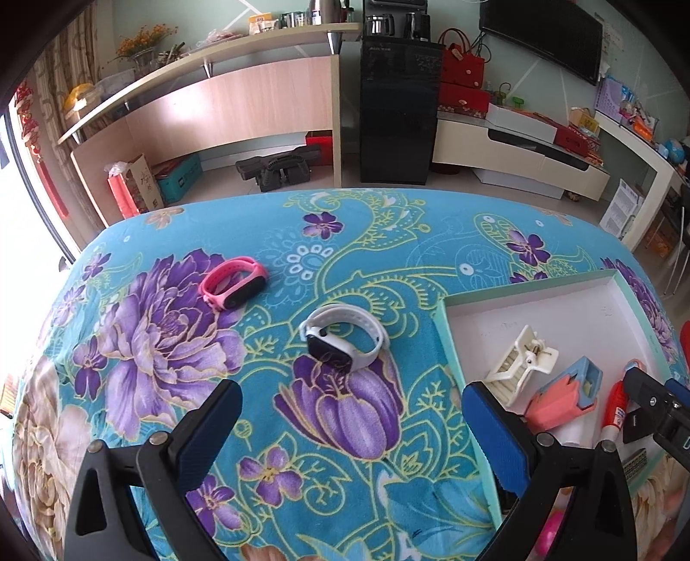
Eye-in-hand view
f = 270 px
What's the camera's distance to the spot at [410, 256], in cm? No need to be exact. Approximately 25 centimetres
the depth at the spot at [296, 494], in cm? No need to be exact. Approximately 14 centimetres
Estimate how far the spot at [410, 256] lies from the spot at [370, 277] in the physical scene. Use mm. Approximately 47 millimetres
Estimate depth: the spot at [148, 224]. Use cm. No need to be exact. Approximately 31 centimetres
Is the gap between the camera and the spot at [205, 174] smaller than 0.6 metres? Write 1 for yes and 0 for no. 0
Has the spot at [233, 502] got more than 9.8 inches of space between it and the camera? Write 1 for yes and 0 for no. 0
